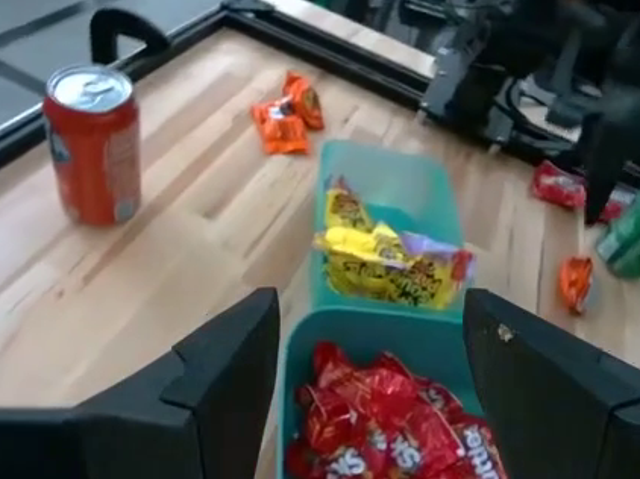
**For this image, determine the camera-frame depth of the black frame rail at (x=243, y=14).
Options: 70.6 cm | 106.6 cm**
70.6 cm

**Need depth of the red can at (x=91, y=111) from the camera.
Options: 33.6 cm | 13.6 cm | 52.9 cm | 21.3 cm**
33.6 cm

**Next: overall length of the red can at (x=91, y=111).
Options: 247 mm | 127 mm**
127 mm

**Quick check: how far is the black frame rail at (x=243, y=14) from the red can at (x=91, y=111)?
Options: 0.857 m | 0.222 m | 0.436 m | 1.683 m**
0.436 m

